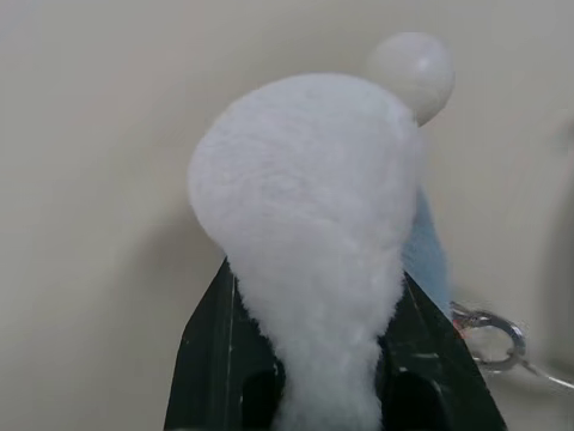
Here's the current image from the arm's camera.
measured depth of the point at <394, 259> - 0.069m
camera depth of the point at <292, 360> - 0.063m
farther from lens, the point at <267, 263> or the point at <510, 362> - The point at <510, 362>
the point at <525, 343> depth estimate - 0.117m
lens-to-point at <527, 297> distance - 0.121m
